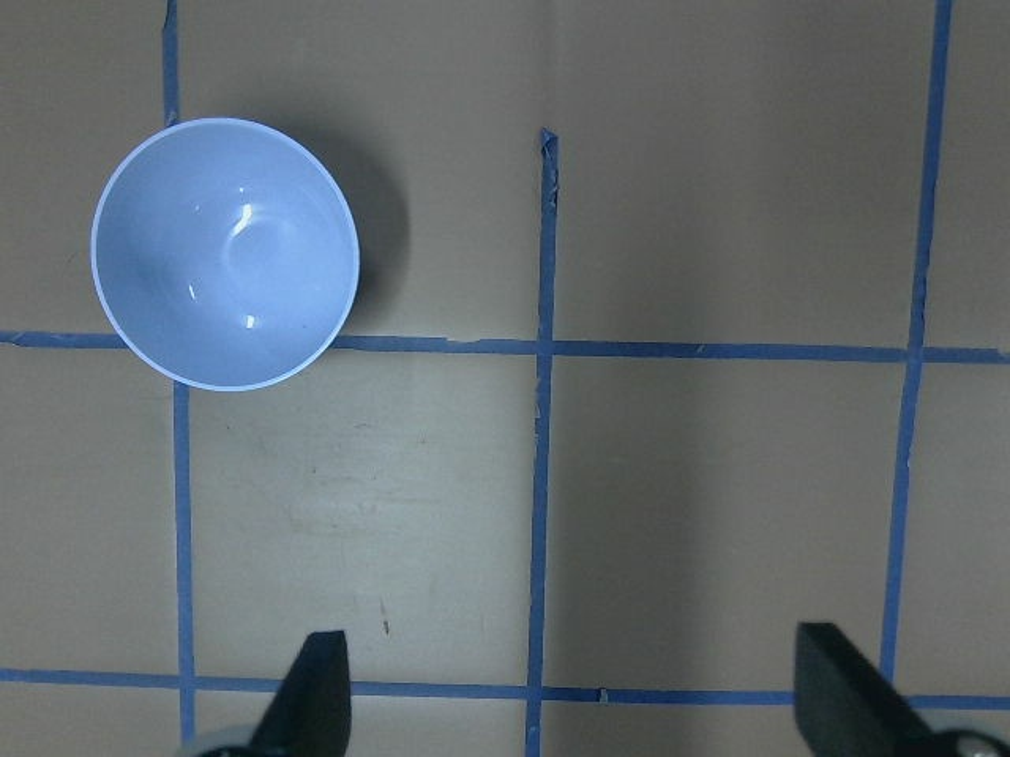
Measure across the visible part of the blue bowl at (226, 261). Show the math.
Actual size ≈ 15.3 cm
Opposite edges: (225, 119), (225, 390)
Size in pixels = 390 - 119 = 271 px
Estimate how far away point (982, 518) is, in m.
0.49
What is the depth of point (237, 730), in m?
0.51
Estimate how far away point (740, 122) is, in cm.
46.9
